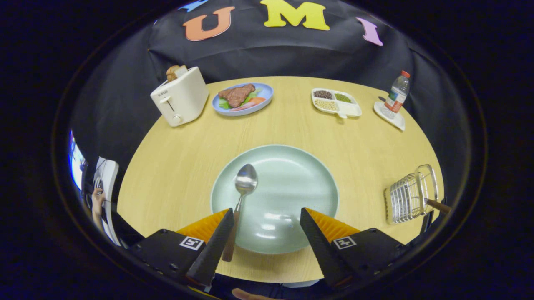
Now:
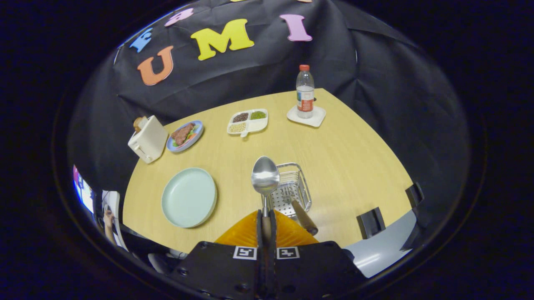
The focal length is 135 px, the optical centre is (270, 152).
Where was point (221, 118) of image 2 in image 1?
[292, 89]
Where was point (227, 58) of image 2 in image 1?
[297, 33]
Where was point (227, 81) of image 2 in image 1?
[293, 54]
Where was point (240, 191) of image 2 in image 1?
[357, 188]
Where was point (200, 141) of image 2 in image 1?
[270, 109]
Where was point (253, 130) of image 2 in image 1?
[349, 113]
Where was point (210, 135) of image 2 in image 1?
[285, 105]
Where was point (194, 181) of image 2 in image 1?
[281, 167]
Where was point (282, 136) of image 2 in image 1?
[377, 130]
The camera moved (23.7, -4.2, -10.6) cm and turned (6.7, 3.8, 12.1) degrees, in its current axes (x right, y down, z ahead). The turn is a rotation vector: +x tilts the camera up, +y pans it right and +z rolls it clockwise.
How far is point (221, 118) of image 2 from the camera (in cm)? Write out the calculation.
Same point in image 1: (292, 89)
Lens distortion: too large to triangulate
Depth ≈ 60.9 cm
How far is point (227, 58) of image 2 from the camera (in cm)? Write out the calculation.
Same point in image 1: (297, 33)
Lens distortion: too large to triangulate
Depth ≈ 58.6 cm
